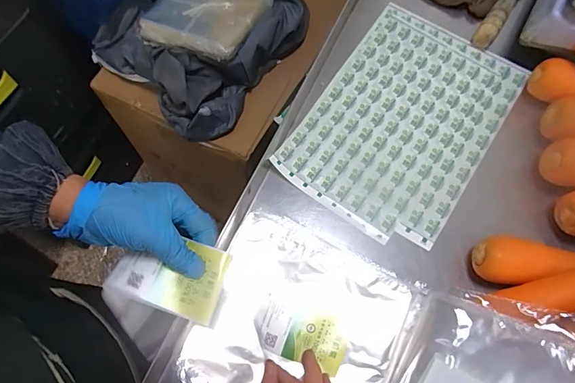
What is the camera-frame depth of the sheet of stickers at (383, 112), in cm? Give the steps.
Edges: (450, 33), (341, 217)
Real size parallel to the image plane ≈ 27.5 cm
Size in pixels = √((450 - 341)² + (217 - 33)²) = 214 px
Focal length ≈ 390 px
Distance from the camera = focal length · real size / size in pixels = 390 · 27.5 / 214 = 50.1 cm
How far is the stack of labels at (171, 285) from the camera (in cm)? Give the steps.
Edges: (116, 264), (218, 302)
Real size parallel to the image plane ≈ 9.5 cm
Size in pixels = √((218 - 116)² + (302 - 264)²) = 109 px
Distance from the camera = focal length · real size / size in pixels = 390 · 9.5 / 109 = 34.0 cm
